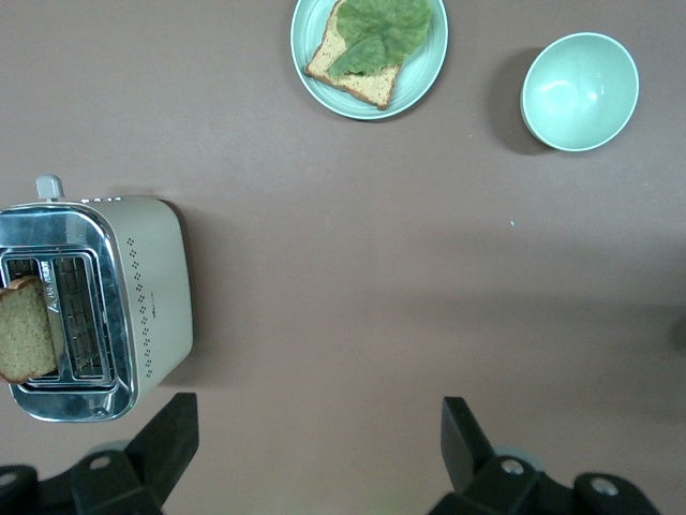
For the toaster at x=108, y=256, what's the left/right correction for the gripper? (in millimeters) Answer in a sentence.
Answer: For the fingers to line up with the toaster at x=108, y=256, the hand should shift 244 mm to the left.
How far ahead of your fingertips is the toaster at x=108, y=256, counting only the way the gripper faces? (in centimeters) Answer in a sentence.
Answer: For the fingertips to be even with the toaster at x=108, y=256, the arm must advance 28.1 cm.
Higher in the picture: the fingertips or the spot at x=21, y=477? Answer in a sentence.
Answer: The fingertips are higher in the picture.
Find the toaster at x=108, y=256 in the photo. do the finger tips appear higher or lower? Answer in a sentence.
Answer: The finger tips are lower in the photo.
